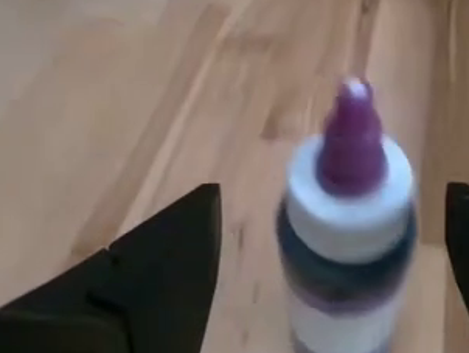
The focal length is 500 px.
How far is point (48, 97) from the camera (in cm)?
26.2
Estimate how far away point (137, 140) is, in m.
0.240
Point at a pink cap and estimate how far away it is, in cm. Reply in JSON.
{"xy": [353, 156], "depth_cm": 9.8}
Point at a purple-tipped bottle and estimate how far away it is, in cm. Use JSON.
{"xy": [347, 221], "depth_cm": 10.3}
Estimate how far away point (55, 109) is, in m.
0.256
